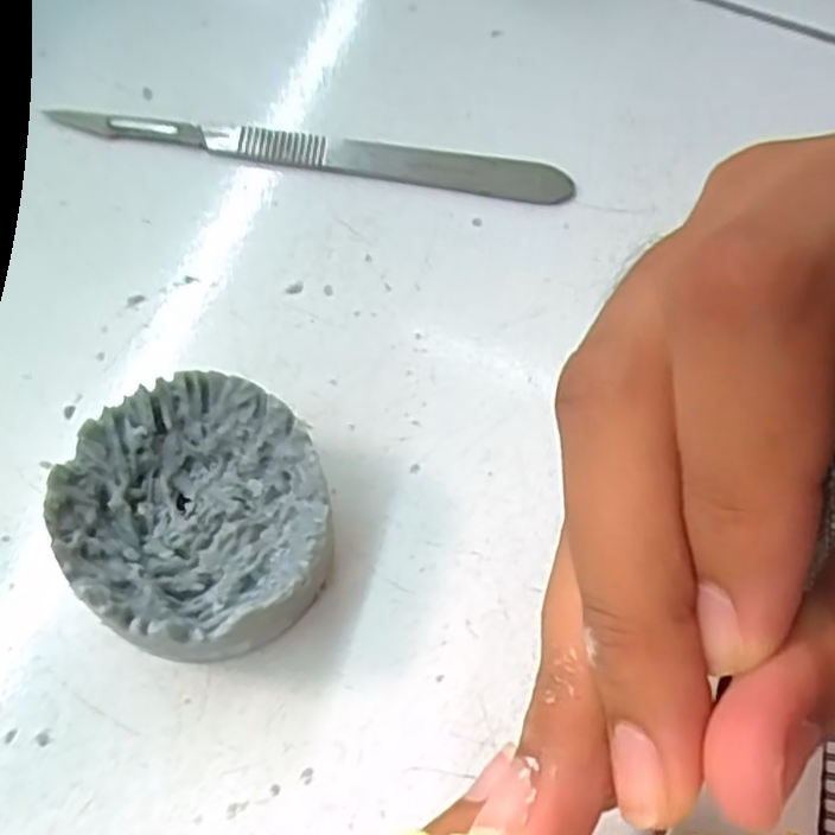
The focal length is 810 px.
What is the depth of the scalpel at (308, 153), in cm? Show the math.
Opposite edges: (43, 113), (576, 190)
Real span ≈ 14.6 cm
Span in the image = √((576 − 43)² + (190 − 113)²) = 539 px
Depth = focal length × real span ÷ span in the image = 810 × 14.6 ÷ 539 = 21.9 cm
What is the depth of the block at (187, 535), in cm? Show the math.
Opposite edges: (187, 371), (187, 662)
Real span ≈ 5.8 cm
Span in the image = 662 − 371 = 291 px
Depth = focal length × real span ÷ span in the image = 810 × 5.8 ÷ 291 = 16.1 cm
